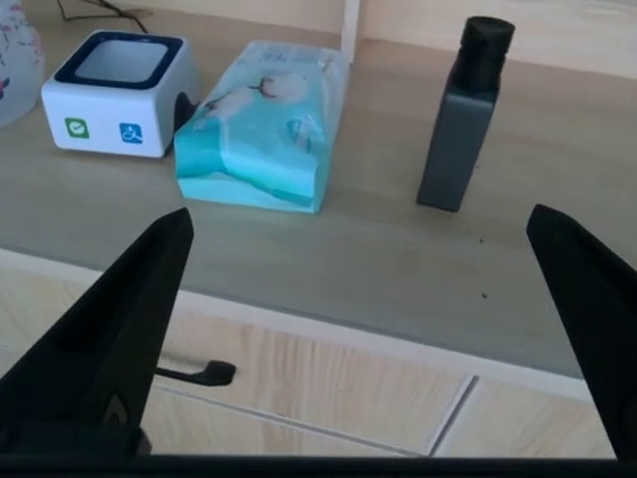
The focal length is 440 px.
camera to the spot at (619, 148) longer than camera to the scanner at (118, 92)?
yes
